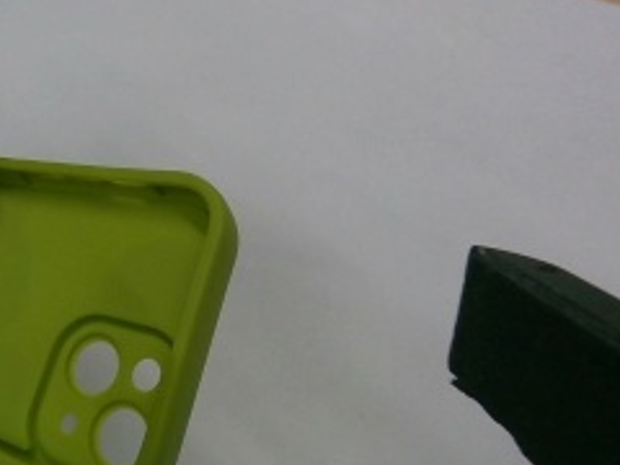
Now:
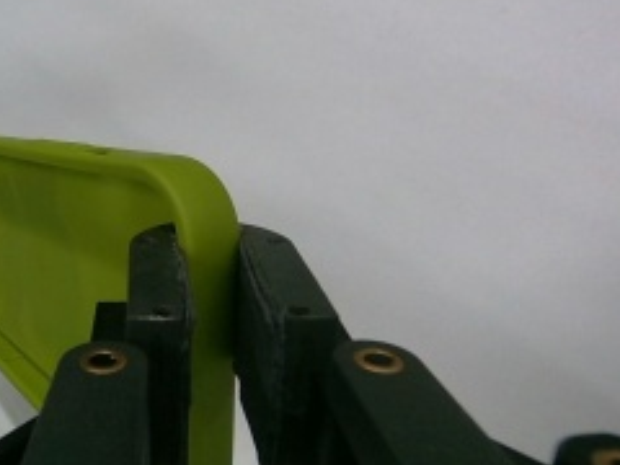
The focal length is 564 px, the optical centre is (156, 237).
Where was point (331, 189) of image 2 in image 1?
[392, 233]
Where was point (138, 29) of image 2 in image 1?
[179, 62]
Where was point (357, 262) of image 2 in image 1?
[425, 313]
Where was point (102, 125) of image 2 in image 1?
[141, 156]
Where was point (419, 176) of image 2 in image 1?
[489, 224]
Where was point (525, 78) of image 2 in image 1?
[598, 126]
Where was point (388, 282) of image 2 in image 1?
hidden
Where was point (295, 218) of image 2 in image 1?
[353, 262]
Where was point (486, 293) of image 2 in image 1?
hidden
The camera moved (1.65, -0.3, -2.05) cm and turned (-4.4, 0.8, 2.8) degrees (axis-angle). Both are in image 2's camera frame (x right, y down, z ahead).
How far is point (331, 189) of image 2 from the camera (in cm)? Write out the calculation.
Match in image 1: (392, 233)
Lens distortion: small
Without the rotation = (392, 233) rotated by (4.4, -0.8, -2.8) degrees = (382, 178)
Shift in x = 382 - 331 = 51 px
Pixels from centre = 382 - 156 = 226 px
Depth = (focal length * move right - pixels from centre * move ahead) / shift = (564 * 1.65 - 226 * (-2.05)) / 51 = (930.6 - (-463.3)) / 51 = 1393.9 / 51 = 27.3 cm
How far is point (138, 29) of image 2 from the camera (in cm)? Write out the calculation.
Match in image 1: (179, 62)
Lens distortion: small
Without the rotation = (179, 62) rotated by (4.4, -0.8, -2.8) degrees = (162, 13)
Shift in x = 162 - 138 = 24 px
Pixels from centre = 162 - 156 = 6 px
Depth = (focal length * move right - pixels from centre * move ahead) / shift = (564 * 1.65 - 6 * (-2.05)) / 24 = (930.6 - (-12.3)) / 24 = 942.9 / 24 = 39.3 cm
